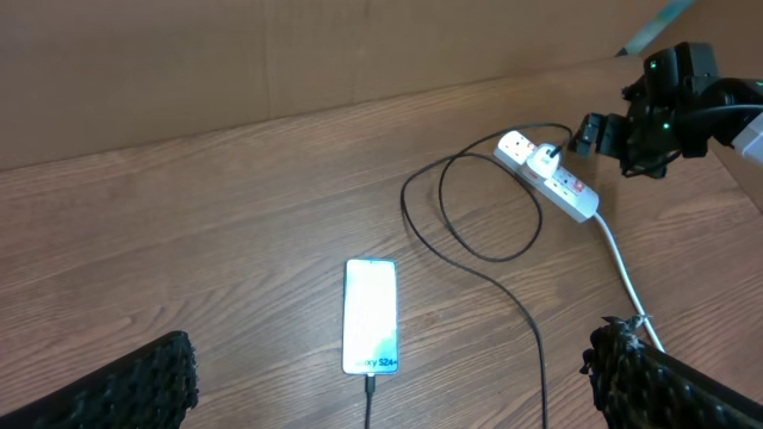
the phone longest dimension (millimeters): 158
the phone - width (millimeters): 74
the phone camera range (millimeters): 530
